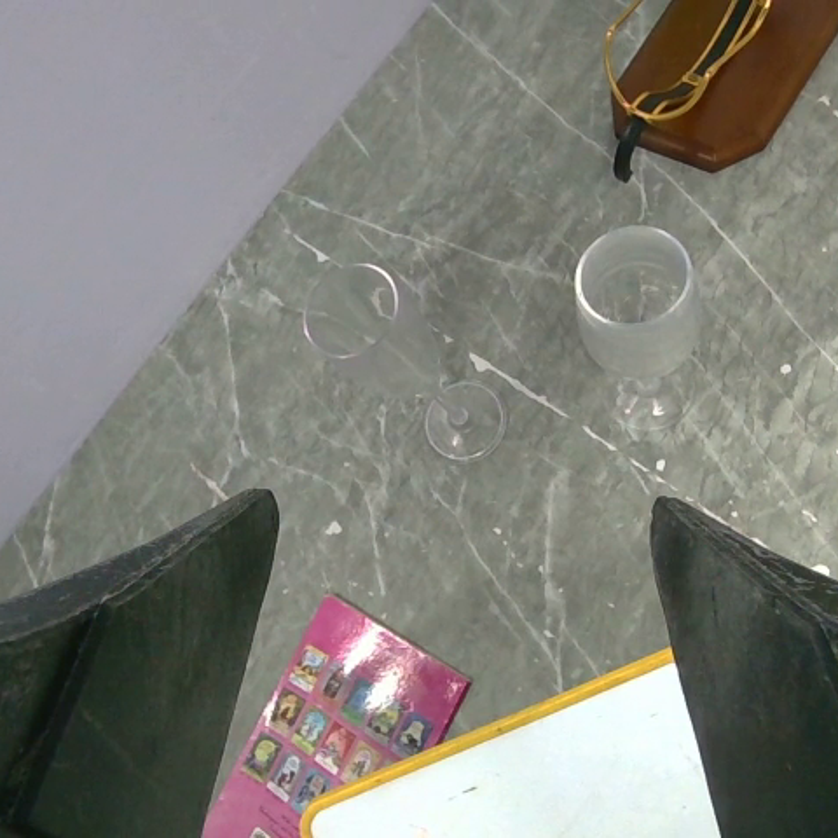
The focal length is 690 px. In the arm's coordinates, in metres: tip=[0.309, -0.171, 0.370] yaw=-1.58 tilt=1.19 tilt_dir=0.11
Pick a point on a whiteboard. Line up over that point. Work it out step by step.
Whiteboard: pixel (603, 767)
Going straight down, the gripper lands at: (616, 599)
Gap right in the picture ≈ -0.002 m
Gap up in the picture ≈ -0.089 m
Picture right, in the arm's axes = (cos(yaw), sin(yaw)) = (cos(-1.58), sin(-1.58)) = (-0.009, -1.000)
Picture up, in the arm's axes = (-sin(yaw), cos(yaw)) = (1.000, -0.009)
Move = gap right × picture right + gap up × picture up = -0.002 × (-0.009, -1.000) + (-0.089) × (1.000, -0.009) = (-0.089, 0.003) m
Target = tip + move = (0.309, -0.171) + (-0.089, 0.003) = (0.220, -0.168) m
Length of the move = √((-0.089)² + 0.003²) = 0.089 m
Lined up before the move (within 0.02 m)? 0.089 ≥ 0.02, so no
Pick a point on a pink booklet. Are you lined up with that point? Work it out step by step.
Pink booklet: pixel (362, 699)
Going straight down, the gripper lands at: (616, 599)
Gap right in the picture ≈ -0.187 m
Gap up in the picture ≈ -0.071 m
Picture right, in the arm's axes = (cos(yaw), sin(yaw)) = (cos(-1.58), sin(-1.58)) = (-0.009, -1.000)
Picture up, in the arm's axes = (-sin(yaw), cos(yaw)) = (1.000, -0.009)
Move = gap right × picture right + gap up × picture up = -0.187 × (-0.009, -1.000) + (-0.071) × (1.000, -0.009) = (-0.069, 0.188) m
Target = tip + move = (0.309, -0.171) + (-0.069, 0.188) = (0.240, 0.017) m
Length of the move = √((-0.069)² + 0.188²) = 0.200 m
Lined up (within 0.02 m)? 0.200 ≥ 0.02, so no
